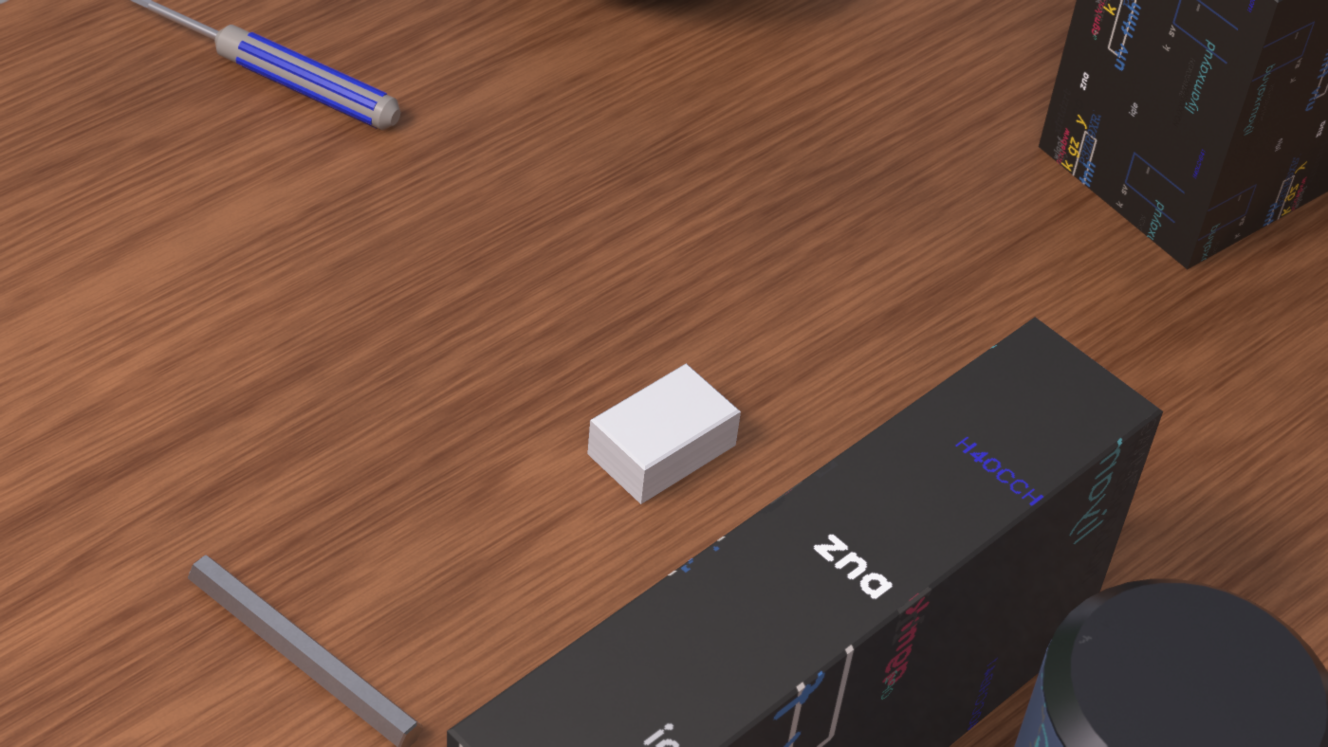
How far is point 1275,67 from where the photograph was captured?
2.054ft

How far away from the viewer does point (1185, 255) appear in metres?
0.672

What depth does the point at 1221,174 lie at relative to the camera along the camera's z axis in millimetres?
648

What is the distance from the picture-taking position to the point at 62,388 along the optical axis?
61.1 centimetres

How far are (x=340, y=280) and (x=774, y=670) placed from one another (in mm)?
230

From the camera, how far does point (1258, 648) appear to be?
1.359 ft

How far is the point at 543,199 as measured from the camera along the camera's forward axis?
0.674 metres

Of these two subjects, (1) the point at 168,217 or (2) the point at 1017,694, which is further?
(1) the point at 168,217

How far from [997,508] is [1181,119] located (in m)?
0.197

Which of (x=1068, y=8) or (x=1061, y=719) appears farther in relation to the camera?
(x=1068, y=8)

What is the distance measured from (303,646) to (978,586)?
0.533ft

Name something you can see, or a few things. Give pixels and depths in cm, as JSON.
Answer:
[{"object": "screwdriver", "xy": [293, 70], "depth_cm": 69.0}, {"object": "block", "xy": [663, 433], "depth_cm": 59.7}]

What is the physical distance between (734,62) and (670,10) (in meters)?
0.031

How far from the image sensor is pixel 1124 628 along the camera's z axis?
1.362ft

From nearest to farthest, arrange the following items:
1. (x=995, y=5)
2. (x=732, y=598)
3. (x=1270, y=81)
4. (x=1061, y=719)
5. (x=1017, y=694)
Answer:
(x=1061, y=719), (x=732, y=598), (x=1017, y=694), (x=1270, y=81), (x=995, y=5)

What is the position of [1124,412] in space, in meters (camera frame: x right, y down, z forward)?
(0.102, 0.009, 0.518)

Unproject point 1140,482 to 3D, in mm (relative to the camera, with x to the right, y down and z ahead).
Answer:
(126, 29, 618)

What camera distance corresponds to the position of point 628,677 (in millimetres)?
459
